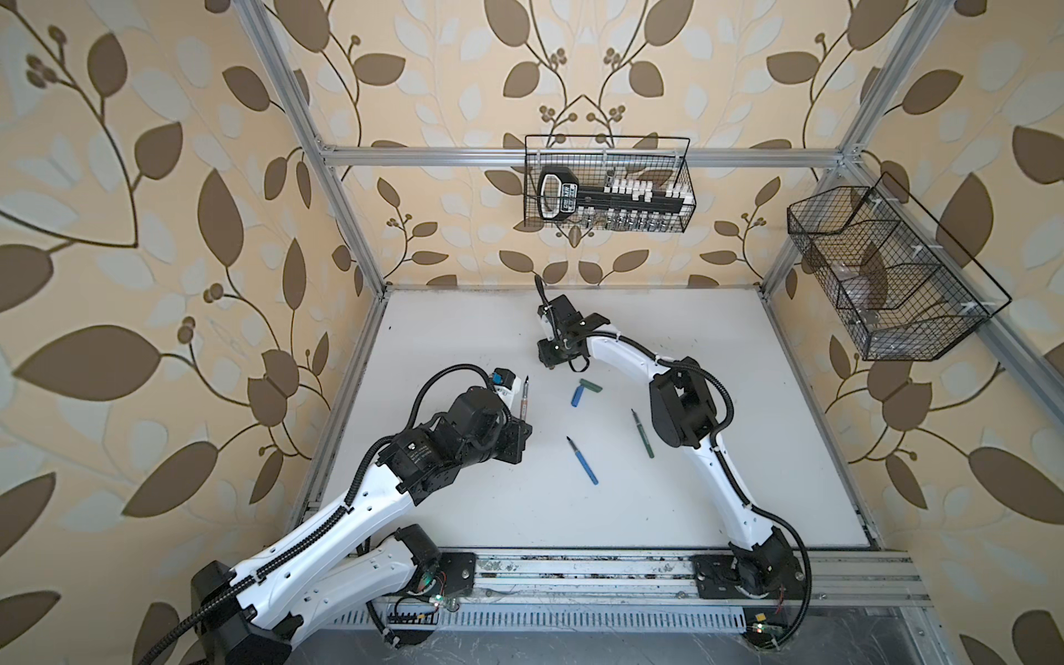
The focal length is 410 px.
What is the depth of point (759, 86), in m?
0.83
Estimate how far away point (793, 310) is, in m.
1.16
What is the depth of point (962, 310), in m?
0.64
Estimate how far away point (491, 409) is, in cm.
55.6
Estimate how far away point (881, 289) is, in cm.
80.0
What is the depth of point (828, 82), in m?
0.82
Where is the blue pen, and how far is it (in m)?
(583, 461), 0.885 m
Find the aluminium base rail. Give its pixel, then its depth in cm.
(720, 581), 74.1 cm
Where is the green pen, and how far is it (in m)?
(651, 455), 0.899 m
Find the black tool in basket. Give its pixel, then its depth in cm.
(561, 194), 84.6 cm
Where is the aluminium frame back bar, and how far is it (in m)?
(328, 156), 0.930 m
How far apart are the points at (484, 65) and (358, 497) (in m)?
0.79
